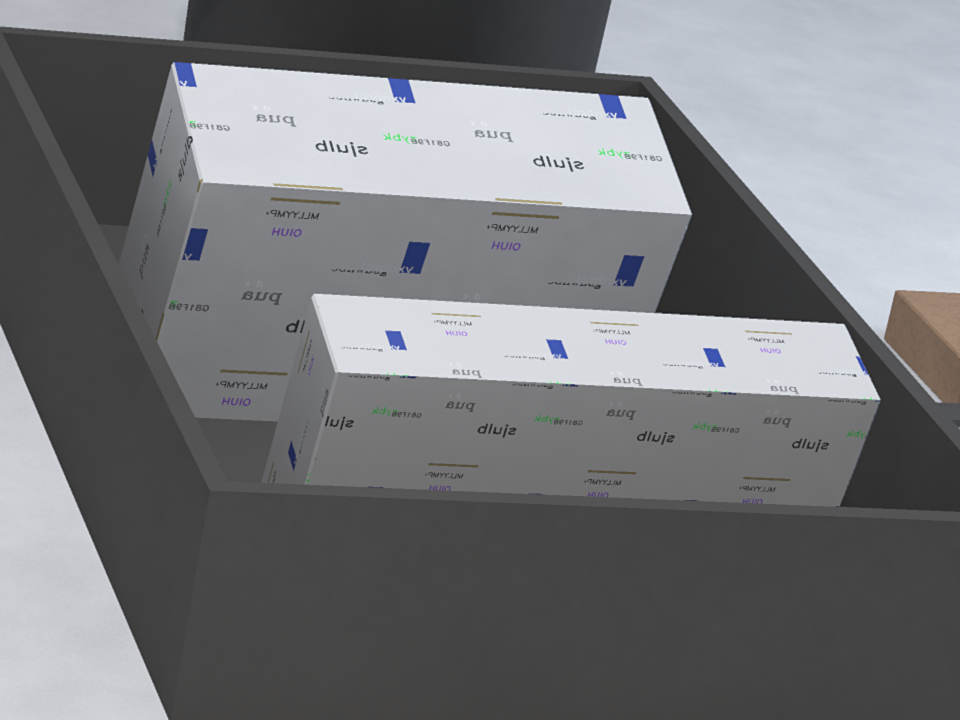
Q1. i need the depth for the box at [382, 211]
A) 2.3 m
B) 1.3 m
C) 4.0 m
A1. B

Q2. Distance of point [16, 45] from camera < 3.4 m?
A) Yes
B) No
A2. A

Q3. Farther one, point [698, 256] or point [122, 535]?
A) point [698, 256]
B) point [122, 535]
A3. A

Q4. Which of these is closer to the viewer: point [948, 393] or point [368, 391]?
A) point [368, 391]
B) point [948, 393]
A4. A

